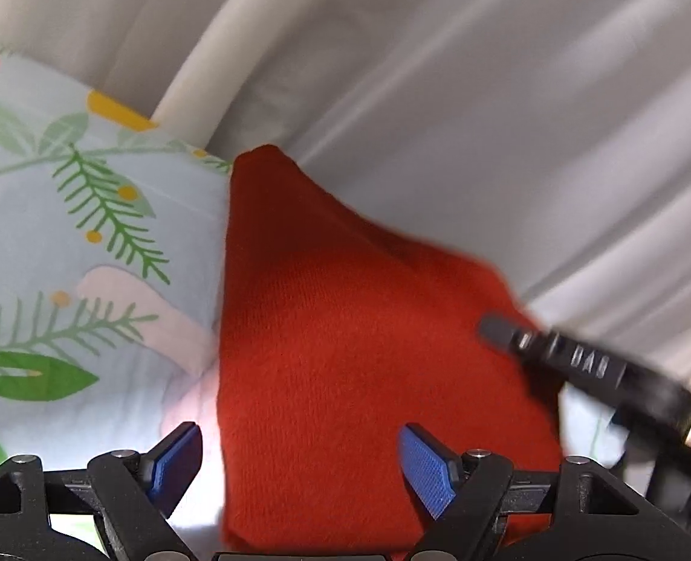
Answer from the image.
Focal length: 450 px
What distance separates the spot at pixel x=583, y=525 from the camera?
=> It's 6.4 cm away.
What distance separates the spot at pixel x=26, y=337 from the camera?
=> It's 16.0 cm away.
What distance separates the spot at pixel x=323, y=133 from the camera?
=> It's 39.9 cm away.
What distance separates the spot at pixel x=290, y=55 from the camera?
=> It's 33.9 cm away.
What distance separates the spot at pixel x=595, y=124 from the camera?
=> It's 39.8 cm away.
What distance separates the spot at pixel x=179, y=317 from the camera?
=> It's 22.5 cm away.
